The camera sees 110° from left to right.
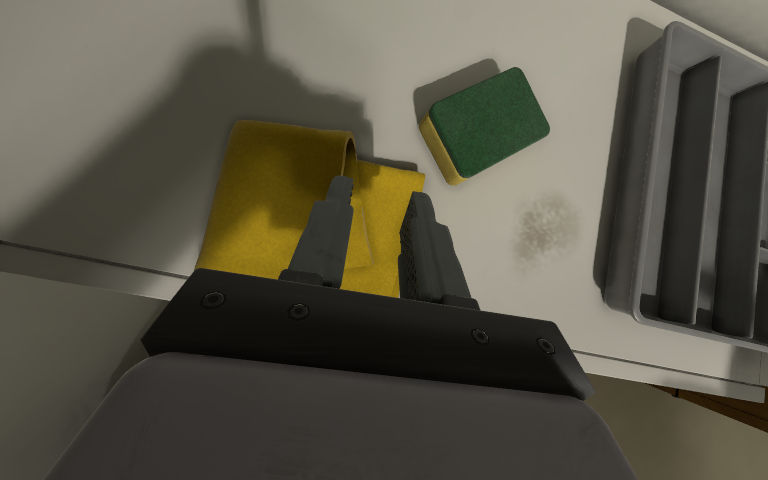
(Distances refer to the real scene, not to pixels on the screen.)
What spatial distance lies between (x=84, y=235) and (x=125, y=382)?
219mm

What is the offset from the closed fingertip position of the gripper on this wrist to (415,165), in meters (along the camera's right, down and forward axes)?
(0.031, -0.047, 0.087)

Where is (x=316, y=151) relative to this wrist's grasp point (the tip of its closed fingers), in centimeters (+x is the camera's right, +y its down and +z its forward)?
(-4.4, -4.3, 3.7)

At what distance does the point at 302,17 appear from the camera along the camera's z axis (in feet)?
0.74

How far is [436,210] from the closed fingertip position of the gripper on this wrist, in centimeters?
10.2

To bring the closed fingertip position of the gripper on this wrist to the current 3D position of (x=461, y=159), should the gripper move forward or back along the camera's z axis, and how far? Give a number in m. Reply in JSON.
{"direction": "forward", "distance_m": 0.061}

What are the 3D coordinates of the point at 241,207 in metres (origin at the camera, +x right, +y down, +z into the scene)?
(-0.096, -0.022, 0.184)

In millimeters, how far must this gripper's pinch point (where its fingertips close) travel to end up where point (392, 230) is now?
71

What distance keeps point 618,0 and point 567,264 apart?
0.30 m

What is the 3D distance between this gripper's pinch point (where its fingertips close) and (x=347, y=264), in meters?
0.07

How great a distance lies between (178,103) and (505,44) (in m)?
0.29

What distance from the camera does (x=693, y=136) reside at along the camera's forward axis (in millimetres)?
287

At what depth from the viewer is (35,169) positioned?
0.18 m

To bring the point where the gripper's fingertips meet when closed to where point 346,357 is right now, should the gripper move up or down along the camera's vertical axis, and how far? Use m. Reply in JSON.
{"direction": "down", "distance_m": 0.042}

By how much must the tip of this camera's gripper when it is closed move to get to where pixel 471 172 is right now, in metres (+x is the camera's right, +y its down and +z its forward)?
(0.072, -0.034, 0.062)

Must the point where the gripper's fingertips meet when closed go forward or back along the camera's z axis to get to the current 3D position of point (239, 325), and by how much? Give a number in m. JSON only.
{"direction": "back", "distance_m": 0.098}

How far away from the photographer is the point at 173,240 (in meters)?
0.20

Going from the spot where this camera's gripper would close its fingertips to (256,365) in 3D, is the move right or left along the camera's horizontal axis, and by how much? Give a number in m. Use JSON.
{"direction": "left", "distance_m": 0.020}

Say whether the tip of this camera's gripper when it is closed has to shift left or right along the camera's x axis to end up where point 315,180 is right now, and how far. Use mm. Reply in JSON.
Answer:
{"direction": "left", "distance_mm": 46}

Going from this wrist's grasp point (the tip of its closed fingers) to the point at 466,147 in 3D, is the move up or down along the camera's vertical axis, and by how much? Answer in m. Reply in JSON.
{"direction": "up", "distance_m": 0.054}
